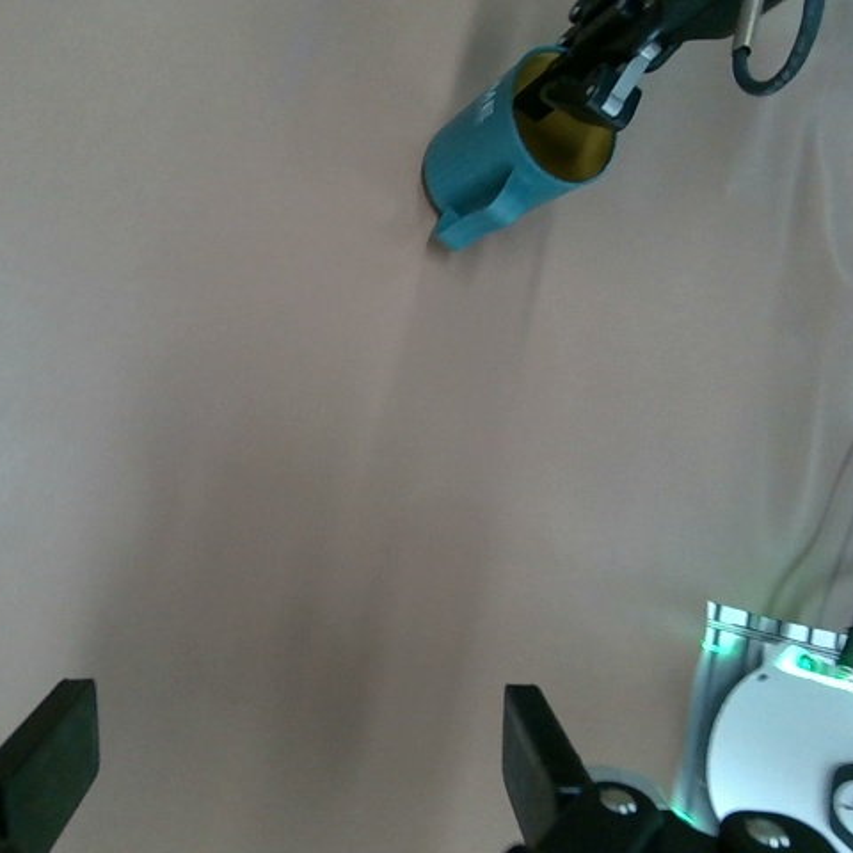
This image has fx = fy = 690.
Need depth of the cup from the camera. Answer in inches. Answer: Approx. 16 in.
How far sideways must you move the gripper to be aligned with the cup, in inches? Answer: Right: 4 in.
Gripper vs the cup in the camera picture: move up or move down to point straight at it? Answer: Up.
